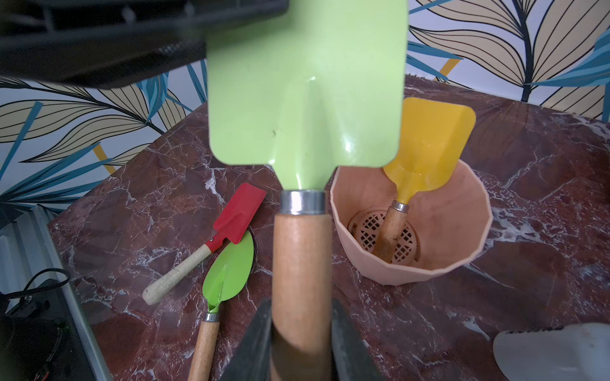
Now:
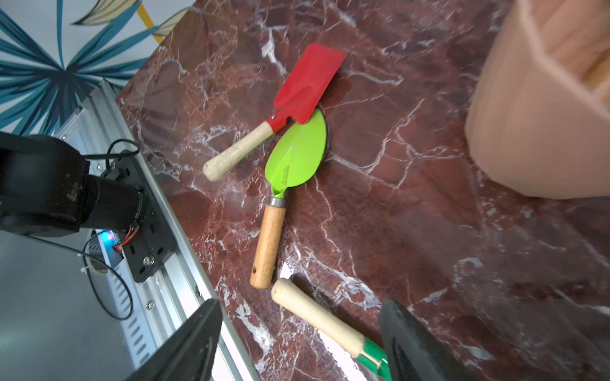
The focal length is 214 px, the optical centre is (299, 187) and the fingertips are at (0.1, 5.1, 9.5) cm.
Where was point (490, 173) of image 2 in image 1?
[361, 272]
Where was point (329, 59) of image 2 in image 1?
[255, 194]
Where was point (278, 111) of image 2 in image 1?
[216, 234]
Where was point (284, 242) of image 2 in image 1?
[218, 357]
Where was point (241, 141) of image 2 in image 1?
[182, 263]
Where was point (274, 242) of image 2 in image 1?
[207, 359]
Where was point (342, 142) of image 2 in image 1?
[268, 255]
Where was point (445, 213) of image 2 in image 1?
[341, 306]
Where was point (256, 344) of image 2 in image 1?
out of view
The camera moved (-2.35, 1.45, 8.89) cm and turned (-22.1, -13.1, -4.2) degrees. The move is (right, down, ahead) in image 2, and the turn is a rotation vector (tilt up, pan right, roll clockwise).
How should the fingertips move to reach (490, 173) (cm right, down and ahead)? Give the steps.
In image 1: (361, 272)
Lens distortion: small
With the camera's turn undone = (361, 272) rotated by (22.1, 13.1, 4.2) degrees = (408, 195)
Disparity in x = 408 − 490 = -82 px
Pixels from centre = 408 − 299 = 109 px
Depth = (focal length × move right − pixels from centre × move ahead) / disparity = (214 × (-2.35) − 109 × 8.89) / (-82) = (-502.9 − 969.01) / (-82) = -1471.91 / (-82) = 18.0 cm
Right of the camera = (x − centre x) × depth / focal length = (490 − 299) × 18.0 / 214 = 16.1 cm
Down from the camera = (y − centre y) × depth / focal length = (173 − 187) × 18.0 / 214 = -1.2 cm
Offset = (right, down, depth) − fingertips = (16.1, -1.2, 18.0) − (0.1, 5.1, 9.5) = (16.0, -6.3, 8.5) cm
Would the fingertips close on that exact spot? no
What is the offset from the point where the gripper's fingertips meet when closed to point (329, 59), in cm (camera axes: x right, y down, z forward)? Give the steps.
In image 1: (255, 194)
Lens distortion: small, but non-square pixels can throw off triangulation
Estimated depth ≈ 25.7 cm
Right of the camera ≈ 3.6 cm
Down from the camera ≈ -14.3 cm
Offset = (right, down, depth) − fingertips = (3.6, -14.3, 25.7) − (0.1, 5.1, 9.5) = (3.5, -19.4, 16.2) cm
Would the fingertips close on that exact spot? no
